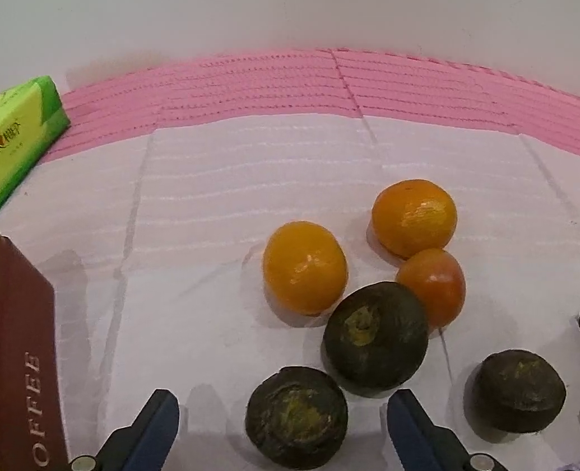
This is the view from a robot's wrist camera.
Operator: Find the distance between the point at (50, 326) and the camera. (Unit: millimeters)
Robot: 137 millimeters
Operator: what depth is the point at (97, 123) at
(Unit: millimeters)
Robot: 268 millimeters
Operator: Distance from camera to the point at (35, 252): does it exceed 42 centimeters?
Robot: no
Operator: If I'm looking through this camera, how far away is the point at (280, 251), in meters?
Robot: 0.131 meters
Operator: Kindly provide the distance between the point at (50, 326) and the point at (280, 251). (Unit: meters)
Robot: 0.121 meters
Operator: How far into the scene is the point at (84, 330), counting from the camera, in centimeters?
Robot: 14.0 centimeters
